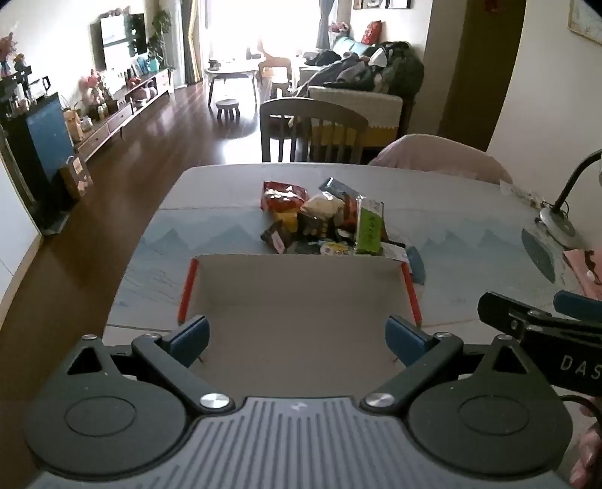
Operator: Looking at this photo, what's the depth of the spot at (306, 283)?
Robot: Depth: 0.38 m.
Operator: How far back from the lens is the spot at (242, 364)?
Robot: That's 0.35 m.
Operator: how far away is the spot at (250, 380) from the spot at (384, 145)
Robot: The distance is about 2.13 m.
